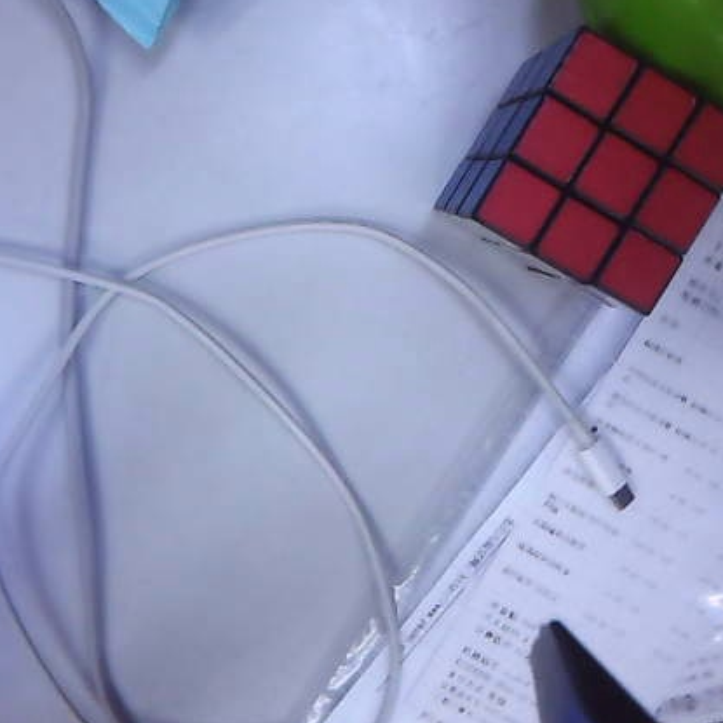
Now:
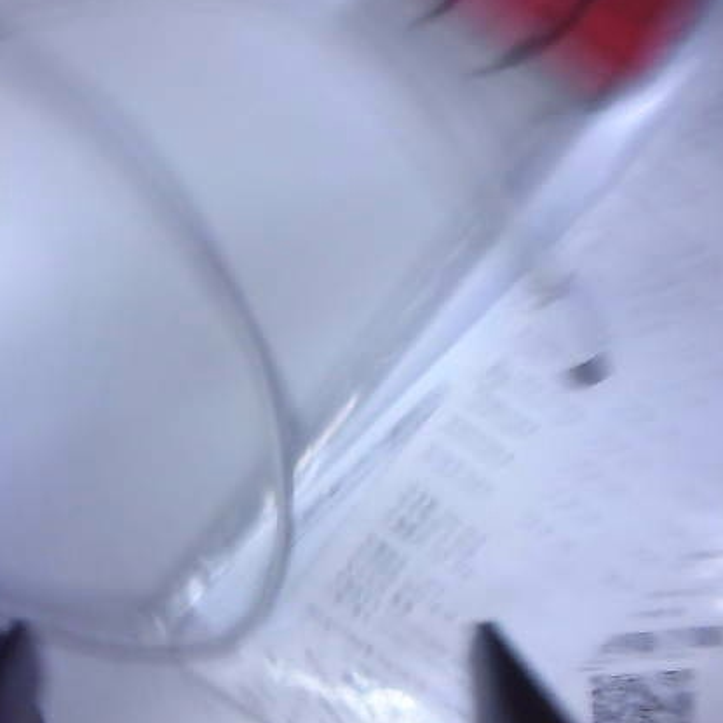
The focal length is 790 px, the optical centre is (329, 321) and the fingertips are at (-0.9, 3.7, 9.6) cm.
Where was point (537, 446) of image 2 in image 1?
[586, 561]
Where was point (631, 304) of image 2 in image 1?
[641, 445]
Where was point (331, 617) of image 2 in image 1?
[441, 718]
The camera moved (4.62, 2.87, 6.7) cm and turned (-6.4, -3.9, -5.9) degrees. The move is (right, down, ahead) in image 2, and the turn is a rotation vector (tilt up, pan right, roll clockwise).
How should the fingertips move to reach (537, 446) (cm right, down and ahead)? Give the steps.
In image 1: (586, 561)
Lens distortion: small
With the camera's turn undone = (586, 561) rotated by (6.4, 3.9, 5.9) degrees = (617, 499)
Parallax in x = 617 - 537 = 80 px
Pixels from centre = 617 - 329 = 288 px
Depth = (focal length · move right - pixels from centre · move ahead) / parallax = (790 · 4.62 - 288 · 6.7) / 80 = (3649.8 - 1929.6) / 80 = 1720.2 / 80 = 21.5 cm
Right of the camera = (x - centre x) · depth / focal length = (537 - 329) · 21.5 / 790 = 5.7 cm
Down from the camera = (y - centre y) · depth / focal length = (446 - 321) · 21.5 / 790 = 3.4 cm
Offset = (right, down, depth) - fingertips = (5.7, 3.4, 21.5) - (-0.9, 3.7, 9.6) = (6.6, -0.3, 11.9) cm
Would closing now pinch that exact spot? no
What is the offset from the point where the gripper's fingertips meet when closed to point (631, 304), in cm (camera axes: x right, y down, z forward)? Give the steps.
In image 1: (641, 445)
Lens distortion: small
With the camera's turn undone = (641, 445) rotated by (6.4, 3.9, 5.9) degrees = (690, 393)
Parallax in y = 393 - 304 = 89 px
Pixels from centre = 393 - 321 = 72 px
Depth = (focal length · move down - pixels from centre · move ahead) / parallax = (790 · 2.87 - 72 · 6.7) / 89 = (2267.3 - 482.4) / 89 = 1784.9 / 89 = 20.1 cm
Right of the camera = (x - centre x) · depth / focal length = (631 - 329) · 20.1 / 790 = 7.7 cm
Down from the camera = (y - centre y) · depth / focal length = (304 - 321) · 20.1 / 790 = -0.4 cm
Offset = (right, down, depth) - fingertips = (7.7, -0.4, 20.1) - (-0.9, 3.7, 9.6) = (8.6, -4.1, 10.5) cm
Would closing now pinch that exact spot? no
